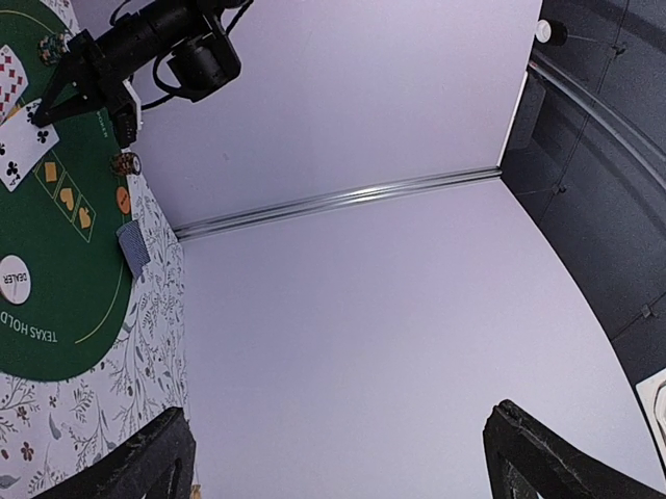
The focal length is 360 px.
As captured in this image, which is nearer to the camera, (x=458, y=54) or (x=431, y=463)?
(x=431, y=463)

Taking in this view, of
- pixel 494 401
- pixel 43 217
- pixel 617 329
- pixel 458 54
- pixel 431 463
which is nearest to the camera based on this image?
pixel 43 217

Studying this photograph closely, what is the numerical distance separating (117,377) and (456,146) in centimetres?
91.4

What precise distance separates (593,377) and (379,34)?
33.76 inches

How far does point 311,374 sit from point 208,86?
0.548m

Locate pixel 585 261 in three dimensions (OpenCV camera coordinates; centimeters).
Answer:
(228.8, 12.7, 268.7)

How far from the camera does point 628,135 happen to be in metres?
1.496

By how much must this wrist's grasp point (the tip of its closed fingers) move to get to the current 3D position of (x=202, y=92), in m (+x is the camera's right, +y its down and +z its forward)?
(-0.141, -0.217, 0.240)

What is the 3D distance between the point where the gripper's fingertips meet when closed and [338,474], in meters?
0.581

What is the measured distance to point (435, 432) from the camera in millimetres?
590

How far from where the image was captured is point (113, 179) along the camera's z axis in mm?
511

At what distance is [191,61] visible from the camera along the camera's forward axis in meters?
0.308

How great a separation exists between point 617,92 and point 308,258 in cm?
271.3

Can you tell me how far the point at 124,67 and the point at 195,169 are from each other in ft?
1.621

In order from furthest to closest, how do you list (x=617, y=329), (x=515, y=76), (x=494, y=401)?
(x=617, y=329)
(x=515, y=76)
(x=494, y=401)

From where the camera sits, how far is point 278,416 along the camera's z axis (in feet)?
2.035

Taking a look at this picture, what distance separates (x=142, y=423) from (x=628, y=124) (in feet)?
7.720

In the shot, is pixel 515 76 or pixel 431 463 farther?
pixel 515 76

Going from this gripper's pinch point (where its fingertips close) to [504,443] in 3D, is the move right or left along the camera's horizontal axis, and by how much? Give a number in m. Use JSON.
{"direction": "right", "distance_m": 0.047}

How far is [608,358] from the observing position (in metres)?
0.619

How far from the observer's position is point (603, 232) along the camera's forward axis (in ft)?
7.951

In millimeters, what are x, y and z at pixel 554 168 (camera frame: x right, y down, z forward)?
(2075, -744, 2866)

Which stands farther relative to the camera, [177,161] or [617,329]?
[617,329]

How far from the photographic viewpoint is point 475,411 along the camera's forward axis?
608mm

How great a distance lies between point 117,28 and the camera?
0.848 ft

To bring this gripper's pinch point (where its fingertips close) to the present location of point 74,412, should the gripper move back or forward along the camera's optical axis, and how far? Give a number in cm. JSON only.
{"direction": "forward", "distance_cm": 19.1}

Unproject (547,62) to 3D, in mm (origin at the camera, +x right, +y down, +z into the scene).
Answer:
(1505, -1305, 1961)
